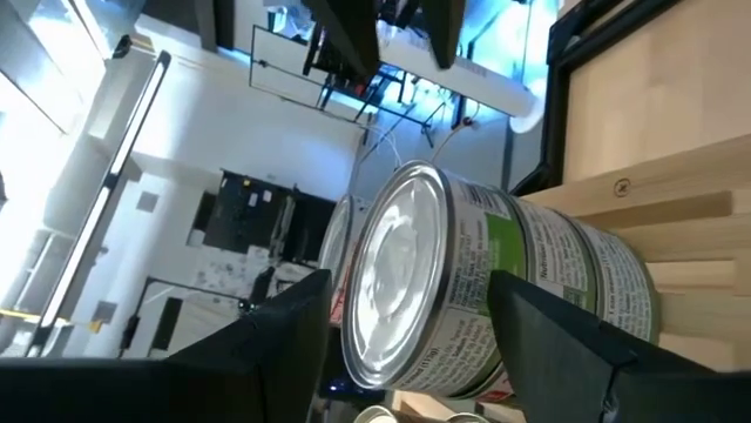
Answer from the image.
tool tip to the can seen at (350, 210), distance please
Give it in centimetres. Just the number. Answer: 12.3
